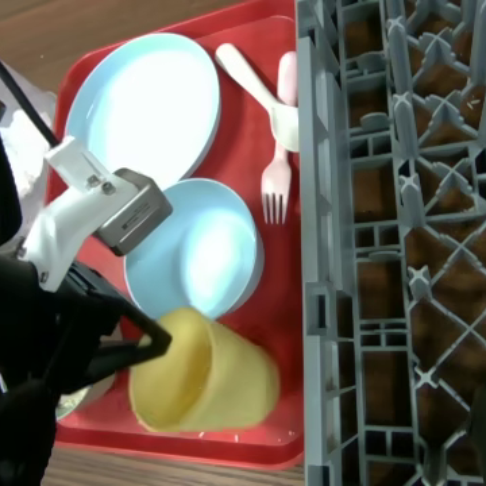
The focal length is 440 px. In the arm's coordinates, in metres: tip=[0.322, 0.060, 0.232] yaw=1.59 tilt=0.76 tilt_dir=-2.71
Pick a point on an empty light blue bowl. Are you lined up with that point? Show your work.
Empty light blue bowl: at (199, 250)
Spot straight below the gripper: (381, 369)
Offset right in the image ≈ -0.151 m
Offset up in the image ≈ 0.100 m
Image right, in the arm's axes = (cos(yaw), sin(yaw)) = (cos(1.59), sin(1.59)) = (-0.019, 1.000)
Image up, in the arm's axes = (-sin(yaw), cos(yaw)) = (-1.000, -0.019)
Move = offset right × image right + offset up × image up = -0.151 × (-0.019, 1.000) + 0.100 × (-1.000, -0.019) = (-0.097, -0.153) m
New position = tip + move = (0.322, 0.060) + (-0.097, -0.153) = (0.225, -0.093) m
Length of the move = √((-0.097)² + (-0.153)²) = 0.181 m
Lined up (within 0.02 m)? 0.181 ≥ 0.02, so no
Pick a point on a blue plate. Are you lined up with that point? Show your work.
Blue plate: at (142, 100)
Spot straight below the gripper: (381, 369)
Offset right in the image ≈ -0.226 m
Offset up in the image ≈ 0.266 m
Image right, in the arm's axes = (cos(yaw), sin(yaw)) = (cos(1.59), sin(1.59)) = (-0.019, 1.000)
Image up, in the arm's axes = (-sin(yaw), cos(yaw)) = (-1.000, -0.019)
Move = offset right × image right + offset up × image up = -0.226 × (-0.019, 1.000) + 0.266 × (-1.000, -0.019) = (-0.262, -0.231) m
New position = tip + move = (0.322, 0.060) + (-0.262, -0.231) = (0.060, -0.171) m
Length of the move = √((-0.262)² + (-0.231)²) = 0.349 m
Lined up (within 0.02 m)? 0.349 ≥ 0.02, so no
